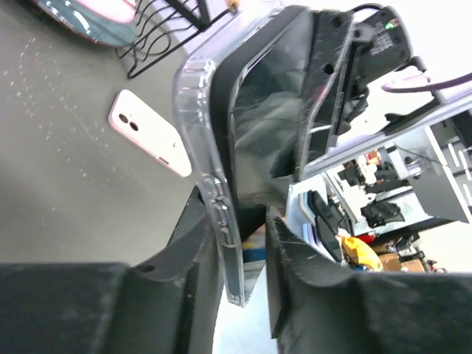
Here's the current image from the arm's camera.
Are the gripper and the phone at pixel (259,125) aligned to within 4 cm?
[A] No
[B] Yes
[A] No
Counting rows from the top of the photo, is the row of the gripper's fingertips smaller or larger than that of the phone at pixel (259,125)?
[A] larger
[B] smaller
[A] larger
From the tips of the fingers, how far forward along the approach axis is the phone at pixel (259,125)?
5 mm
